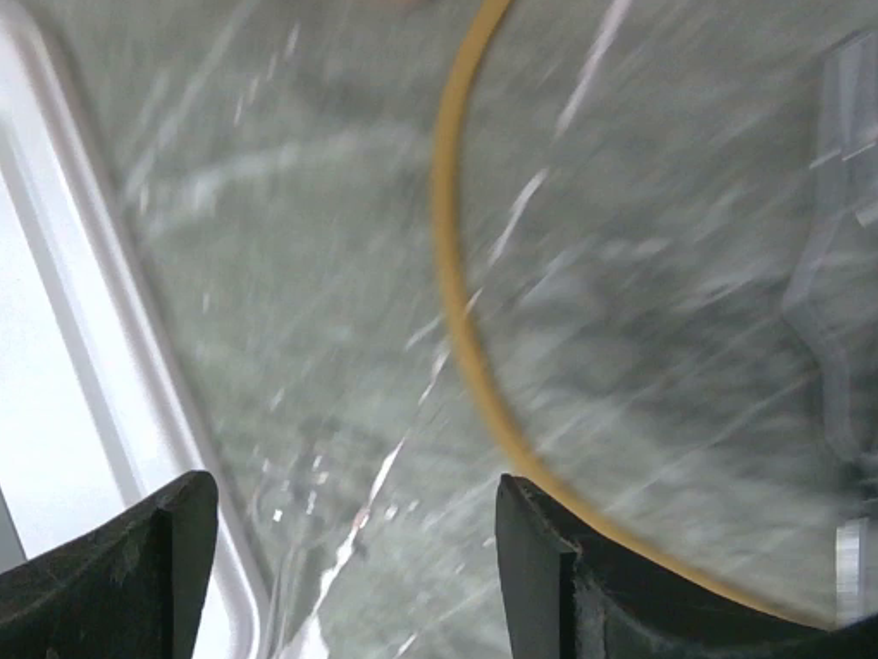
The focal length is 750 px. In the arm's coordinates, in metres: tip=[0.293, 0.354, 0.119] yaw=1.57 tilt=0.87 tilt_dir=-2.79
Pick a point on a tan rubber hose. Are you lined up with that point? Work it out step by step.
Tan rubber hose: at (474, 367)
Where the gripper would land if lowered straight down: (488, 436)
Error right in the image ≈ -0.004 m
Error up in the image ≈ 0.022 m
Image right, in the arm's axes = (cos(yaw), sin(yaw)) = (cos(1.57), sin(1.57)) = (0.001, 1.000)
Image up, in the arm's axes = (-sin(yaw), cos(yaw)) = (-1.000, 0.001)
Move = error right × image right + error up × image up = -0.004 × (0.001, 1.000) + 0.022 × (-1.000, 0.001) = (-0.022, -0.004) m
Target = tip + move = (0.293, 0.354) + (-0.022, -0.004) = (0.271, 0.350) m
Length of the move = √((-0.022)² + (-0.004)²) = 0.022 m
Lined up (within 0.02 m)? 0.022 ≥ 0.02, so no
